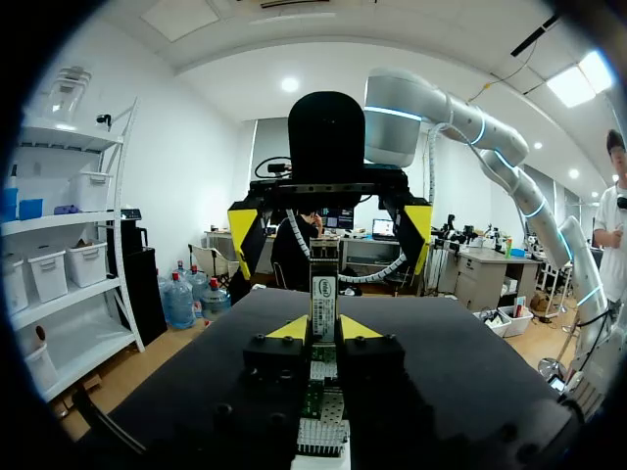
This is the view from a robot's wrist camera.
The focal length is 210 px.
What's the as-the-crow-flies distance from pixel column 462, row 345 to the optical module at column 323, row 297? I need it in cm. roughly 43.2 cm
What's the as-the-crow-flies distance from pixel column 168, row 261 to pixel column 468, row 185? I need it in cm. roughly 423.1 cm
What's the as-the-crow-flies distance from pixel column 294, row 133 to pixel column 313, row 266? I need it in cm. roughly 12.0 cm
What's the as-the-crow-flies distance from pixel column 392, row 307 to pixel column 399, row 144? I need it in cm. roughly 44.7 cm
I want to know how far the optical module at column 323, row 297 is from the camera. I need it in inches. roughly 4.2 in
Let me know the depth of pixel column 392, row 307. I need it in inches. roughly 21.7 in
